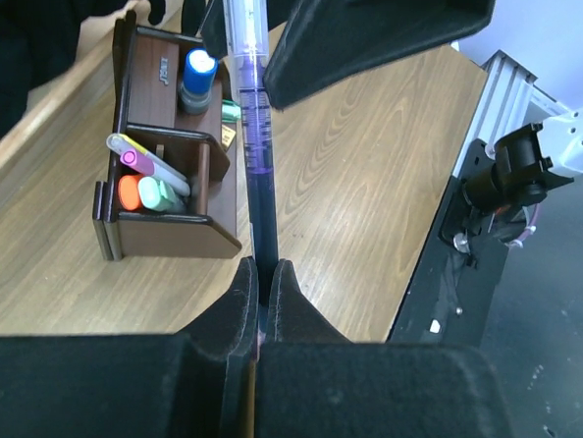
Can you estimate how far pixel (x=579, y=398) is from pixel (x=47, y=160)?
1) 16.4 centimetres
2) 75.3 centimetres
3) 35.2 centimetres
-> 2)
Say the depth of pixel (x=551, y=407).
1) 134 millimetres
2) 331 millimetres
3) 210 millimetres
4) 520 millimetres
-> 4)
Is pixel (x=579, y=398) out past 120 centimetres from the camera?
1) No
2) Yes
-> 1)
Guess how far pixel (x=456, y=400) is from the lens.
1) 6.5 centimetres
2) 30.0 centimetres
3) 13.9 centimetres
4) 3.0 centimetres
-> 4)
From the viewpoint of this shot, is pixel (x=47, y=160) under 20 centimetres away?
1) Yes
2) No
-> 2)
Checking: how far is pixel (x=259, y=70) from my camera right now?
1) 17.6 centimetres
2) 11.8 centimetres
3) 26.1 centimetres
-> 2)
